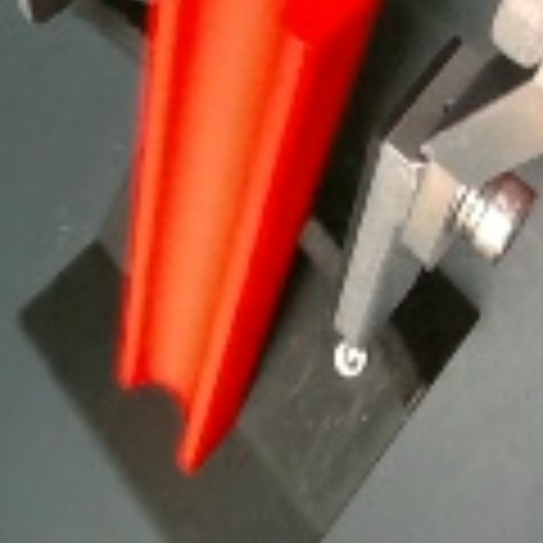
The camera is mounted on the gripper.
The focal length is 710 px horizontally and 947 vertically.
what is distance between the spot at pixel (42,56) and the spot at pixel (518,296)
In inches, please. Leave out the unit. Answer: 7.6
Tell me the distance from the camera to the spot at pixel (518,296). In inches, please. Leave out the unit. Answer: 8.8
How far does the spot at pixel (468,350) lie from the point of view of this shot (inches)? Leave out the unit. Answer: 9.0
Range to the spot at pixel (287,138) (inches)? Leave out the unit. Answer: 5.5
The spot at pixel (42,56) — depth (inches)? Leave out the unit. Answer: 11.2
Along the viewing direction, how far away is the spot at pixel (74,160) (inches)? Leave out the unit. Answer: 11.2
I want to know how far the spot at pixel (151,490) is from the spot at pixel (287,138). In inches, please. Leave out the unit. Answer: 5.3
The spot at pixel (151,490): more than 13 inches from the lens or not? True or false? Answer: false
